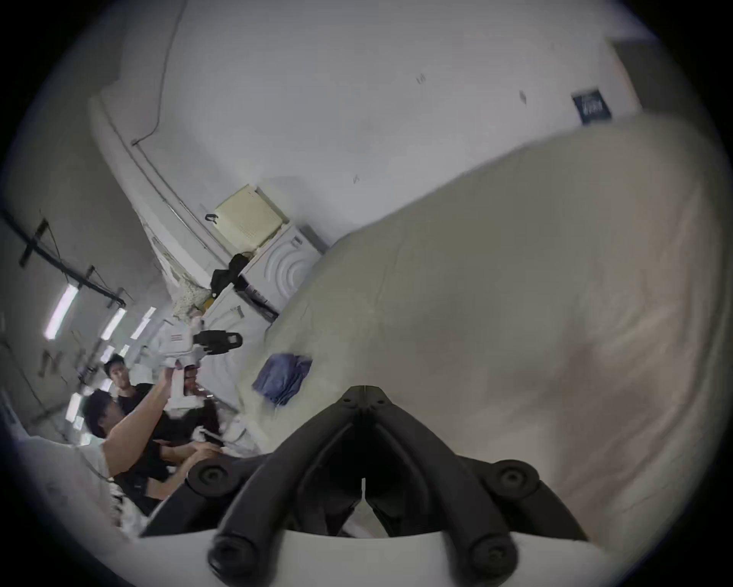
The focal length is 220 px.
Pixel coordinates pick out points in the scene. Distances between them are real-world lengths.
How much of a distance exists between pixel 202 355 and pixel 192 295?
0.996 metres

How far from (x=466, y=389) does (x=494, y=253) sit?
0.262 metres

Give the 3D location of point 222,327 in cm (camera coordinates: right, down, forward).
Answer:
(-81.4, 19.1, 105.0)

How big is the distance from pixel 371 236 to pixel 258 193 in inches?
48.63

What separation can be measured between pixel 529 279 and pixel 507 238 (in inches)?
5.15

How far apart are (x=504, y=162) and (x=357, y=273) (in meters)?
0.717

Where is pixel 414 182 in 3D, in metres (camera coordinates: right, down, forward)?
(0.249, -0.585, 1.026)

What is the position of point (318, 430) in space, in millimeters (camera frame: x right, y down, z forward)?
(-17, 50, 68)

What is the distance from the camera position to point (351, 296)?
664mm

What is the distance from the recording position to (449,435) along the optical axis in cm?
20.6

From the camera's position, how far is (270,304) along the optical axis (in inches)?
50.49

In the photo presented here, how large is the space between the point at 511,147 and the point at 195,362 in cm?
134.0

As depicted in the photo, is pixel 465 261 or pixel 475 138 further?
pixel 475 138

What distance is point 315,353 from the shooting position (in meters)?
0.560

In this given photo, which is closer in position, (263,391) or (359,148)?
(263,391)

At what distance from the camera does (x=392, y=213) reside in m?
1.103

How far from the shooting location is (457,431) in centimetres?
20.4

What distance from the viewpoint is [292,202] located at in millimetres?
1507

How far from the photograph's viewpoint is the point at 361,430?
7.9cm

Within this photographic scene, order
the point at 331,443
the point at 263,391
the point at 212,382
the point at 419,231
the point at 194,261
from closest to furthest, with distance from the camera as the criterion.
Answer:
the point at 331,443 < the point at 263,391 < the point at 419,231 < the point at 212,382 < the point at 194,261

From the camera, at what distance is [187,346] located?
38.2cm

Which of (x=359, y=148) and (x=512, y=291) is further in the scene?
(x=359, y=148)

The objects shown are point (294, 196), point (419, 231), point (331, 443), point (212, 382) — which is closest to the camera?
point (331, 443)
